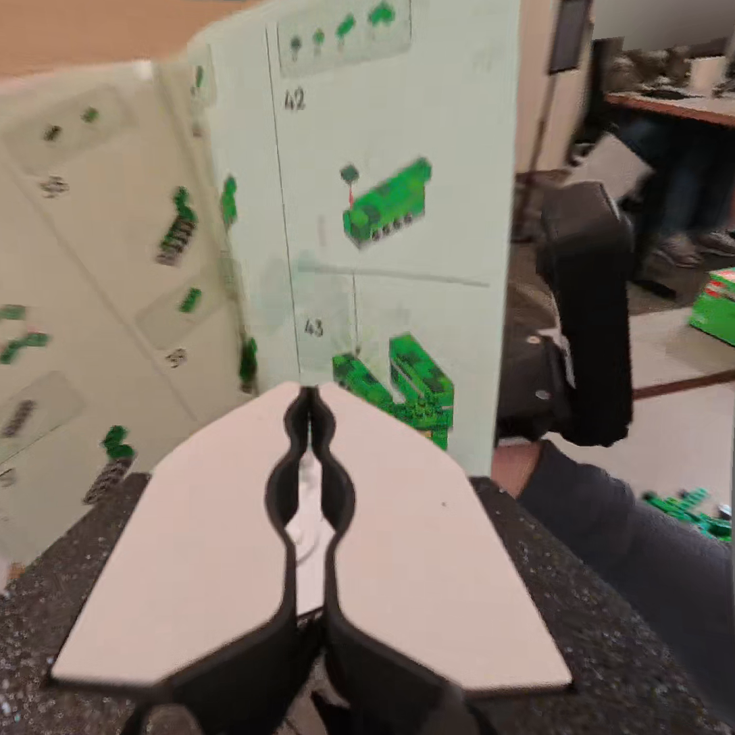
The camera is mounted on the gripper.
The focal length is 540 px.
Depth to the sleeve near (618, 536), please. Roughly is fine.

265 millimetres.

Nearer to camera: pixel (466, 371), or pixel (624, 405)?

Pixel (466, 371) is nearer the lens.

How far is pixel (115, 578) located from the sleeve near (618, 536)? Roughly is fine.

Estimated: 253 millimetres.

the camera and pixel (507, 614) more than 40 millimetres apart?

Yes.

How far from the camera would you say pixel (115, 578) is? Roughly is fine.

About 70 millimetres from the camera.

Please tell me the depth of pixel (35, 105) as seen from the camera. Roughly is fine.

Its depth is about 220 millimetres.

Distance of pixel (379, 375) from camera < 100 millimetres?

No.

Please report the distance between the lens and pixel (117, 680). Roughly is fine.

Around 57 millimetres.

